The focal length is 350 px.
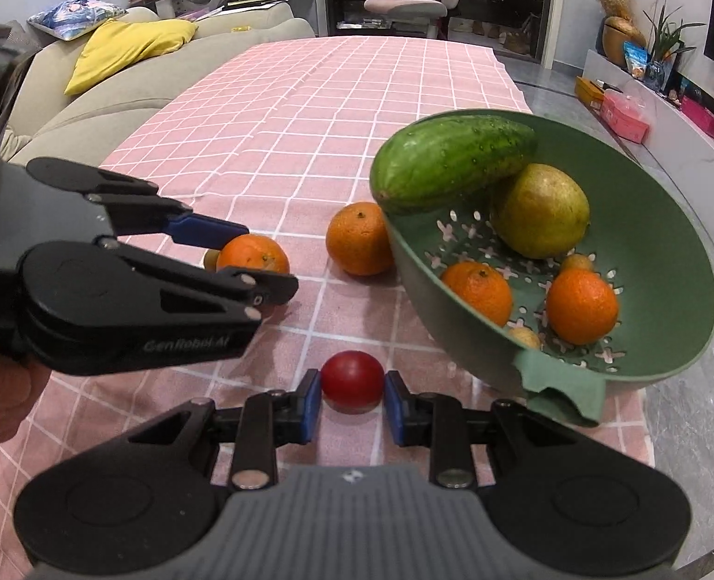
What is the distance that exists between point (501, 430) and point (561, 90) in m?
2.36

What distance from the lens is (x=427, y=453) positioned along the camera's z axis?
0.490 feet

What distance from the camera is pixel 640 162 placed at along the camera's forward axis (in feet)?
3.68

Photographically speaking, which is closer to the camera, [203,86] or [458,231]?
[458,231]

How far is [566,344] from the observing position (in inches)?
7.06

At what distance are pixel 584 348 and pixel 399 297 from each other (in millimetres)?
121

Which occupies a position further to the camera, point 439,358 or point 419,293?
point 439,358

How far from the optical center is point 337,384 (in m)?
0.13

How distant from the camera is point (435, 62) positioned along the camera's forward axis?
1.751 feet

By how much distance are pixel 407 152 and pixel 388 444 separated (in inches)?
5.04

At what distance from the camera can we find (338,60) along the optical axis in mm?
540

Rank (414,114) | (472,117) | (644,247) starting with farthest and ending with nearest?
(414,114), (644,247), (472,117)

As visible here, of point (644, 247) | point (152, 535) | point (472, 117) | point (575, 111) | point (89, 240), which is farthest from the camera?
point (575, 111)

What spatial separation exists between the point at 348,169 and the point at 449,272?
0.16m

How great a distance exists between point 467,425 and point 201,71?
2.768ft

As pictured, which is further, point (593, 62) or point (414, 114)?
point (593, 62)

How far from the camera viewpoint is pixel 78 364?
0.07m

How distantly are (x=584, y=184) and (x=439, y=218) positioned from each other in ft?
0.37

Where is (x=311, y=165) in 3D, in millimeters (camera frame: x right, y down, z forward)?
(-41, -113, 301)

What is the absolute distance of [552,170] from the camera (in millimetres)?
184

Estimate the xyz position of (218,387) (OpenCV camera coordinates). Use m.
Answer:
(-0.076, 0.053, 0.174)

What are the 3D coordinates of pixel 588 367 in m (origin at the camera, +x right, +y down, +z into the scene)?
(0.136, 0.045, 0.167)

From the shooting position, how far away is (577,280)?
6.31 inches
